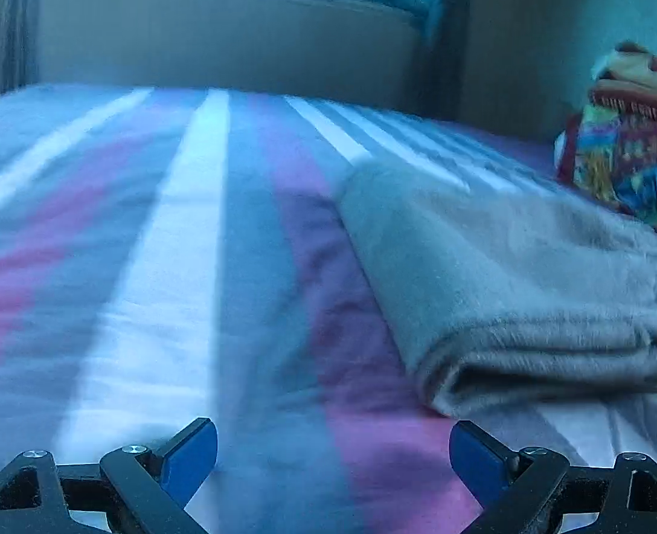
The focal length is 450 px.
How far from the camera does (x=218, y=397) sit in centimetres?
16.5

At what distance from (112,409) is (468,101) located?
92.06 inches

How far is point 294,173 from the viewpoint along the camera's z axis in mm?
477

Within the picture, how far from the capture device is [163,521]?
0.215 feet

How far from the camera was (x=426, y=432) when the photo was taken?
0.535 feet

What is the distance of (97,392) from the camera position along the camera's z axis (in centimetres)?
15.3

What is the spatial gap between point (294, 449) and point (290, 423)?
0.01 meters

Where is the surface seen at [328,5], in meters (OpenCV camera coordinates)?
(-0.003, -1.236, 1.861)

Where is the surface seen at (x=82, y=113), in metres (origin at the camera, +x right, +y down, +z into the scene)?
(-0.440, -0.288, 0.693)

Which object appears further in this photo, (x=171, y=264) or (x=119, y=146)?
(x=119, y=146)

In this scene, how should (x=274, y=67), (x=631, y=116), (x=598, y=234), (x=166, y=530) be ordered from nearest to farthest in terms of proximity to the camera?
(x=166, y=530) < (x=598, y=234) < (x=631, y=116) < (x=274, y=67)

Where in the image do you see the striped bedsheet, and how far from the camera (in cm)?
(124, 275), 23.8 cm

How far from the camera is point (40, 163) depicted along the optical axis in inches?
16.48

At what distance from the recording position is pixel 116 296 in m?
0.22

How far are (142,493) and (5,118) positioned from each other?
830 mm

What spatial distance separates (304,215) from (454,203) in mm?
137

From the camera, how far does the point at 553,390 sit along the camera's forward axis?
7.80 inches

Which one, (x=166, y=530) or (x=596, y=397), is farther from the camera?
(x=596, y=397)
